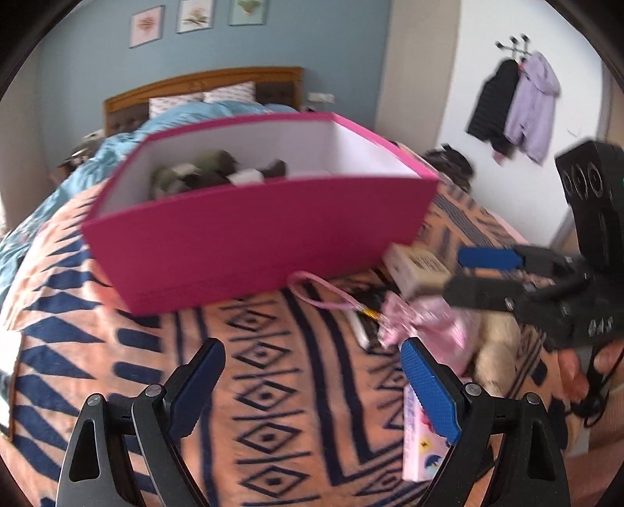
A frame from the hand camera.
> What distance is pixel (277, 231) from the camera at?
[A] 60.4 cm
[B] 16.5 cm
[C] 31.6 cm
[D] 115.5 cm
[B]
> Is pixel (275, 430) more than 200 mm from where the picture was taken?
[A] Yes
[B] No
[B]
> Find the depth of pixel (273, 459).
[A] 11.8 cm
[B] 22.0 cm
[A]
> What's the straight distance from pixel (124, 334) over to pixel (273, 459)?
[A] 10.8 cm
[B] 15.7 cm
[B]
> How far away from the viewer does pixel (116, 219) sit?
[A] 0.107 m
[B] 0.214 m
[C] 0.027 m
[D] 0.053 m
[A]
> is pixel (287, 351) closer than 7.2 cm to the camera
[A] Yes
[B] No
[B]
